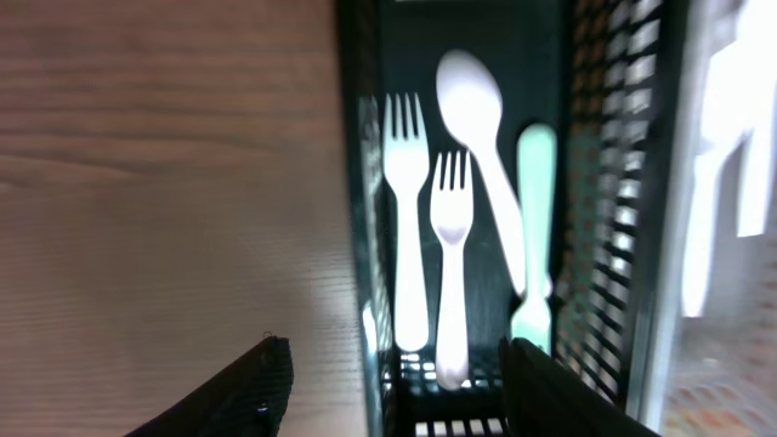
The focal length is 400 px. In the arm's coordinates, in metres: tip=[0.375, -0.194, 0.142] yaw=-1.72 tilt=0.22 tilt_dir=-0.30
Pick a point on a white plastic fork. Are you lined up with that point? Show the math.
White plastic fork: at (406, 147)
Where the gripper would land: (381, 218)
Offset right in the picture ≈ 0.014 m
Offset up in the picture ≈ 0.043 m
Picture right, in the arm's axes = (cos(yaw), sin(yaw)) = (cos(-1.72), sin(-1.72)) = (-0.149, -0.989)
Picture up, in the arm's axes = (-sin(yaw), cos(yaw)) = (0.989, -0.149)
Move = offset right * picture right + offset up * picture up = 0.014 * (-0.149, -0.989) + 0.043 * (0.989, -0.149) = (0.040, -0.020) m
New position = tip + move = (0.375, -0.194) + (0.040, -0.020) = (0.415, -0.214) m
Distance to move = sqrt(0.040^2 + (-0.020)^2) = 0.045 m
Lined up (within 0.02 m)? 0.045 >= 0.02, so no
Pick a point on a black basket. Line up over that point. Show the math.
Black basket: at (562, 49)
Where the gripper would land: (381, 218)
Offset right in the picture ≈ 0.096 m
Offset up in the picture ≈ 0.095 m
Picture right, in the arm's axes = (cos(yaw), sin(yaw)) = (cos(-1.72), sin(-1.72)) = (-0.149, -0.989)
Picture up, in the arm's axes = (-sin(yaw), cos(yaw)) = (0.989, -0.149)
Move = offset right * picture right + offset up * picture up = 0.096 * (-0.149, -0.989) + 0.095 * (0.989, -0.149) = (0.080, -0.109) m
New position = tip + move = (0.375, -0.194) + (0.080, -0.109) = (0.455, -0.303) m
Distance to move = sqrt(0.080^2 + (-0.109)^2) = 0.135 m
Lined up before moving (within 0.02 m)? 0.135 >= 0.02, so no
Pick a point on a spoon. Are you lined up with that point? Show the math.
Spoon: at (468, 90)
Where the gripper would land: (381, 218)
Offset right in the picture ≈ 0.047 m
Offset up in the picture ≈ 0.074 m
Picture right, in the arm's axes = (cos(yaw), sin(yaw)) = (cos(-1.72), sin(-1.72)) = (-0.149, -0.989)
Picture up, in the arm's axes = (-sin(yaw), cos(yaw)) = (0.989, -0.149)
Move = offset right * picture right + offset up * picture up = 0.047 * (-0.149, -0.989) + 0.074 * (0.989, -0.149) = (0.066, -0.058) m
New position = tip + move = (0.375, -0.194) + (0.066, -0.058) = (0.441, -0.252) m
Distance to move = sqrt(0.066^2 + (-0.058)^2) = 0.088 m
Lined up (within 0.02 m)? 0.088 >= 0.02, so no
